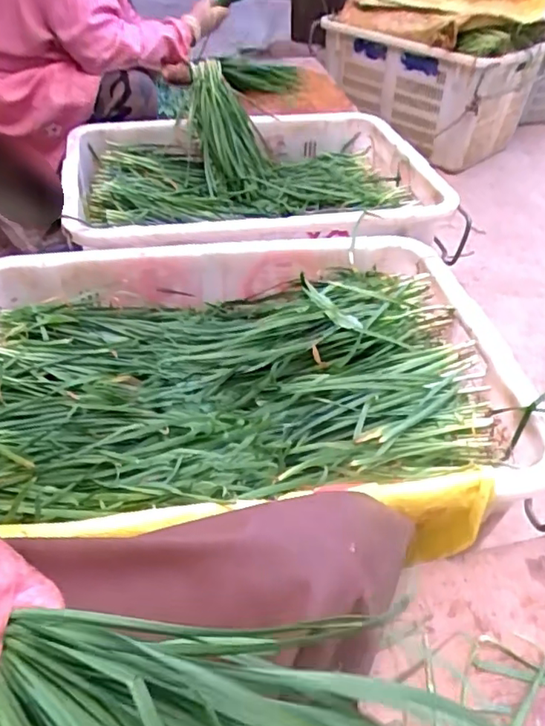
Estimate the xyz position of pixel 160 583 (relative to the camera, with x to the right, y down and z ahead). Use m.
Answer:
(-0.085, 0.167, 0.431)

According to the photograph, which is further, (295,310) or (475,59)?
(475,59)

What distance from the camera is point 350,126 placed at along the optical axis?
1272mm

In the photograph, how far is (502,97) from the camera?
73.42 inches

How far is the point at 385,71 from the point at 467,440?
1.61 metres

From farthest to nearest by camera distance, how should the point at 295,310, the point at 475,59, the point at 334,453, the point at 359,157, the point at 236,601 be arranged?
the point at 475,59
the point at 359,157
the point at 295,310
the point at 334,453
the point at 236,601

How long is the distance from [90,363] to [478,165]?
166.3 centimetres

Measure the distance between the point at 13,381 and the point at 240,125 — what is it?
73.0cm

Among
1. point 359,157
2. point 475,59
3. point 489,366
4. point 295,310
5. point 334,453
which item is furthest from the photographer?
point 475,59

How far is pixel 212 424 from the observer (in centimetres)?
66.5

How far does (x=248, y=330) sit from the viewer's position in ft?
2.67

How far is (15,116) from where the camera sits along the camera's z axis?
1.20 meters

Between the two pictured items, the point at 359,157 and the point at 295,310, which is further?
the point at 359,157

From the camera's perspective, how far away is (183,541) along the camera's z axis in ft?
1.45

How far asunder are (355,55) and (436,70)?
274 mm

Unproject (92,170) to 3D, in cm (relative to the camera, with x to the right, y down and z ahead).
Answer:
(-34.7, -37.1, 109.8)

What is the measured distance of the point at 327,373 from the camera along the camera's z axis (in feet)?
2.43

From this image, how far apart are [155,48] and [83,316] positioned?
1.969 feet

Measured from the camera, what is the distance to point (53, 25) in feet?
3.48

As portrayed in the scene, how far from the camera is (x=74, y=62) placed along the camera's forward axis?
1135mm

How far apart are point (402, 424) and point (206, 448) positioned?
0.22 meters

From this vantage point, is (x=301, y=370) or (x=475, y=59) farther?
(x=475, y=59)

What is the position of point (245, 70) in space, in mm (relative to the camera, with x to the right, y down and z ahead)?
(-67, -720, 1405)
